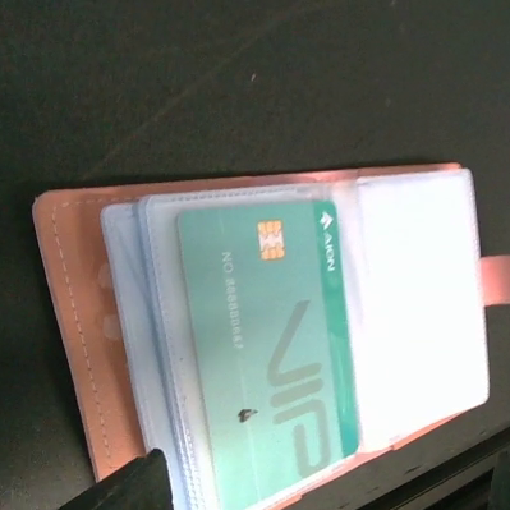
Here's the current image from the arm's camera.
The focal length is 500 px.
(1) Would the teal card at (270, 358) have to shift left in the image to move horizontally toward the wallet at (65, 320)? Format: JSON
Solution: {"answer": "yes"}
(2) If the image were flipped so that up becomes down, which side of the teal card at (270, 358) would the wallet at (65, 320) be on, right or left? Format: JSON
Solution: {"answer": "left"}
